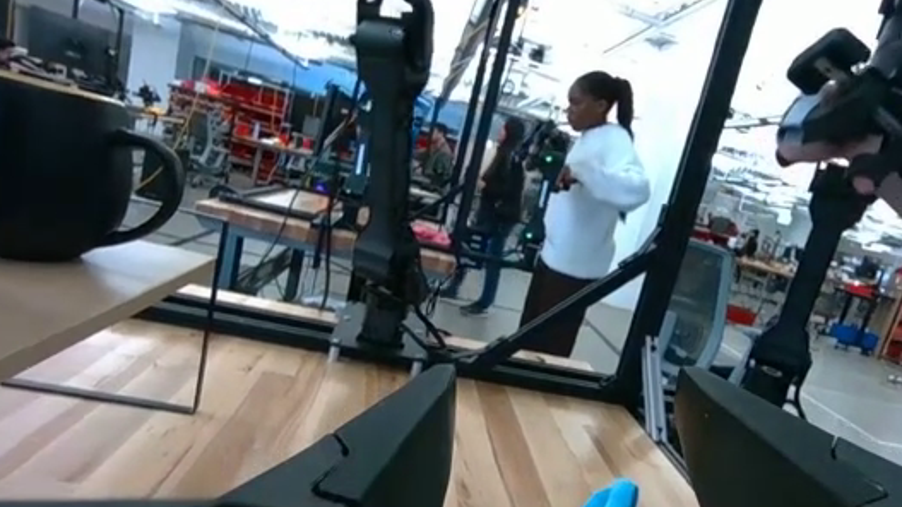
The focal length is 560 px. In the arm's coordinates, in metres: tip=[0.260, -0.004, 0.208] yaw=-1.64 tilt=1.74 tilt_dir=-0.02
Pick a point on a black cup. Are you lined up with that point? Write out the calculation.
Black cup: pixel (55, 144)
Where the gripper would land, going straight down: below the image
Gap right in the image ≈ -0.305 m
Gap up in the image ≈ 0.236 m
Image right, in the arm's axes = (cos(yaw), sin(yaw)) = (cos(-1.64), sin(-1.64)) = (-0.069, -0.998)
Image up, in the arm's axes = (-sin(yaw), cos(yaw)) = (0.998, -0.069)
Move = gap right * image right + gap up * image up = -0.305 * (-0.069, -0.998) + 0.236 * (0.998, -0.069) = (0.257, 0.288) m
Goal = tip + move = (0.260, -0.004) + (0.257, 0.288) = (0.517, 0.284) m
Length of the move = sqrt(0.257^2 + 0.288^2) = 0.386 m
Lined up (within 0.02 m)? 0.386 >= 0.02, so no
